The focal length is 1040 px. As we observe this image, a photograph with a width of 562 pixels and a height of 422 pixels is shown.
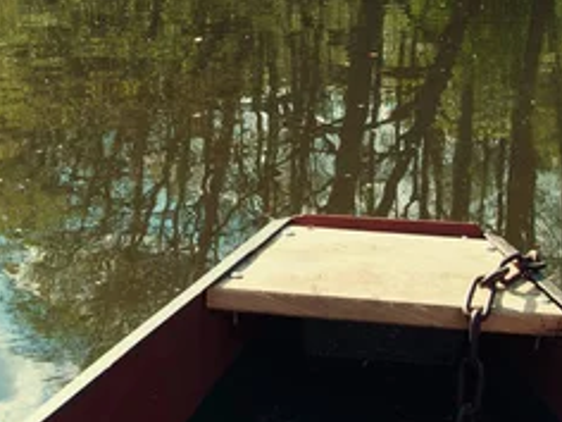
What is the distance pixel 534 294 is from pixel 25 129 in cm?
404

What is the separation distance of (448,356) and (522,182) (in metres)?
2.27

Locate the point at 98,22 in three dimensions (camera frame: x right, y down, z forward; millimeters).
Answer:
(-1707, -1762, 9610)

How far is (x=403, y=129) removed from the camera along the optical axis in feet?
20.2

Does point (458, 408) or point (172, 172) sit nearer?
point (458, 408)

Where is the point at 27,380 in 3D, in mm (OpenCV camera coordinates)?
(-853, 566, 3512)

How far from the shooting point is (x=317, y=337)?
10.7ft

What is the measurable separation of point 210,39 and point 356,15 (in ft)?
5.27

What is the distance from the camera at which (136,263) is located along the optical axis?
14.5 feet

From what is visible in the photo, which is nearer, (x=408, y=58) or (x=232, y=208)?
(x=232, y=208)

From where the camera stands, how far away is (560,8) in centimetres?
952

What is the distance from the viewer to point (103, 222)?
4.81 m

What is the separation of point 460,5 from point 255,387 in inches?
288

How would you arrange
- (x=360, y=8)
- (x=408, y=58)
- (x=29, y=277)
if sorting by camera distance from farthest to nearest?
(x=360, y=8) > (x=408, y=58) > (x=29, y=277)

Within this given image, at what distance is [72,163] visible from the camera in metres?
5.64

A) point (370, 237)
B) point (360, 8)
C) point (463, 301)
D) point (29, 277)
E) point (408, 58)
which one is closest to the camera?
point (463, 301)

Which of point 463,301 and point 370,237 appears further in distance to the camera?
point 370,237

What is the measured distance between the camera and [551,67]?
745cm

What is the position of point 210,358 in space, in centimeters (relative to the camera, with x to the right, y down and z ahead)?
(-20, 41, 296)

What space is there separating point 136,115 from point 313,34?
273cm

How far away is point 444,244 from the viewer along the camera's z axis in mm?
3400

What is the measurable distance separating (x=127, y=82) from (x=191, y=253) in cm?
305

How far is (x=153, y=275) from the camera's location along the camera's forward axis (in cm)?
431
